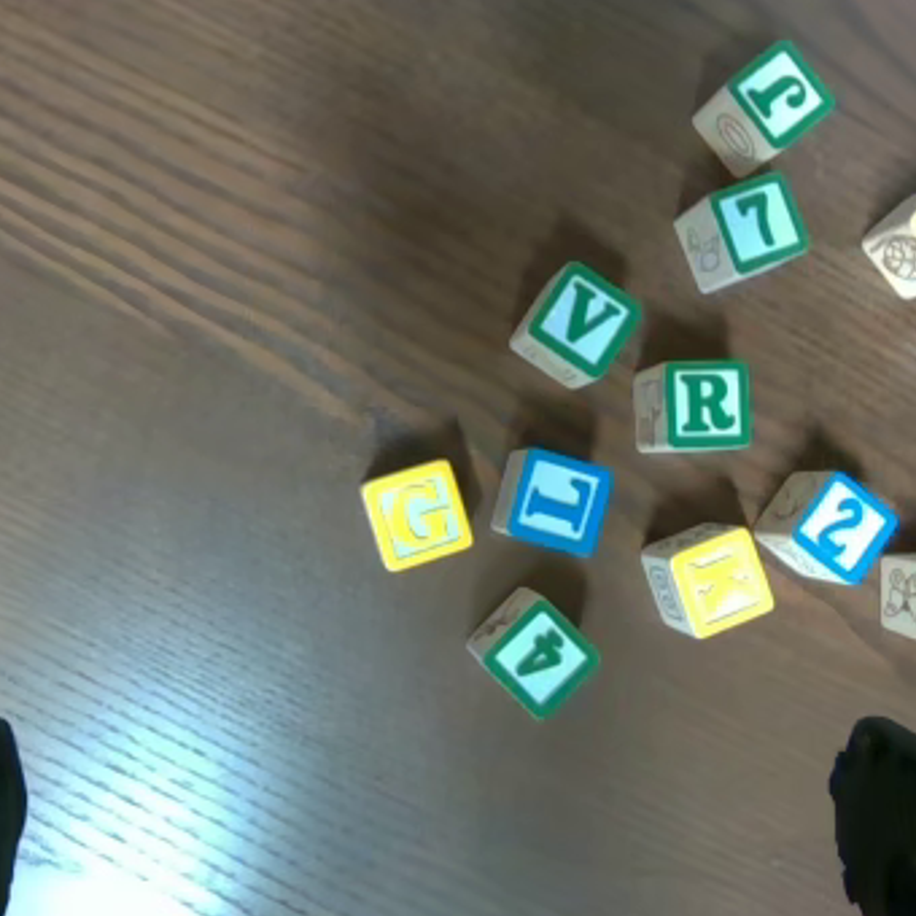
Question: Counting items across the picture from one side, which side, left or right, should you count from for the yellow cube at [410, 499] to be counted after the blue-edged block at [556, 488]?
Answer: right

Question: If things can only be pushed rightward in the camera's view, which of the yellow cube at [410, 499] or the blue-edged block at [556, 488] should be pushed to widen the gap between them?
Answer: the blue-edged block

